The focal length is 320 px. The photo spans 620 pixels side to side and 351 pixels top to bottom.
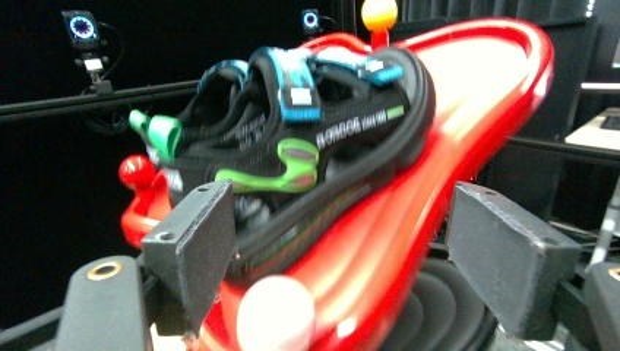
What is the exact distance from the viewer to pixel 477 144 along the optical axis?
7.06 inches

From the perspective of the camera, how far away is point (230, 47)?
1.223 meters

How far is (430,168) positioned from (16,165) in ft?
3.937

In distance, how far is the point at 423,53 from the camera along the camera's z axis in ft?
0.908

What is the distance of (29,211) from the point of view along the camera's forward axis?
97.9 centimetres

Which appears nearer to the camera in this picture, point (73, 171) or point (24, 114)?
point (24, 114)

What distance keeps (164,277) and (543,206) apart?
5.249ft

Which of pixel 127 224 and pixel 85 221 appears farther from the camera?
pixel 85 221

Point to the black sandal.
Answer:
[322,132]

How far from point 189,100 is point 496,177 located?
1380 millimetres

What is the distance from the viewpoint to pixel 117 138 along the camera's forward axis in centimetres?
107.1

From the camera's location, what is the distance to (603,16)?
47.01 inches

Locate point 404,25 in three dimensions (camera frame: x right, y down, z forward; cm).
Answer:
(45.0, -71.0, 150.2)

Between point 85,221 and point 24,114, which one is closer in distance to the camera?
point 24,114

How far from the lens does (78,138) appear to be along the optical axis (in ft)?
3.294

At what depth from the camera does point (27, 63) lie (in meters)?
0.899

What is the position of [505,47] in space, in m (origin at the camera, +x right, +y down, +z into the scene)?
(0.141, -0.092, 0.227)

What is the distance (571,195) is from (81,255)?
2.334 m
